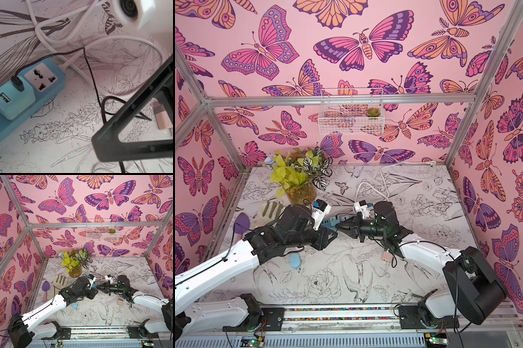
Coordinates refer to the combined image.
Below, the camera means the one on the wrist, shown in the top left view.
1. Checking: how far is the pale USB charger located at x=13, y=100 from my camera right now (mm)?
That's 217 millimetres.
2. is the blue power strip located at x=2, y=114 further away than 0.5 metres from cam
no
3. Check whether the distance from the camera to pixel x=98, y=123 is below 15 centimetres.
no
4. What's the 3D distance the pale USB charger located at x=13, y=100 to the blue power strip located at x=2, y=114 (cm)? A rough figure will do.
approx 2 centimetres
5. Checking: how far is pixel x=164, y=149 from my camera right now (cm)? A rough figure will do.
The depth is 8 centimetres.
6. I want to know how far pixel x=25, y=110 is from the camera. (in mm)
It's roughly 255 millimetres from the lens.
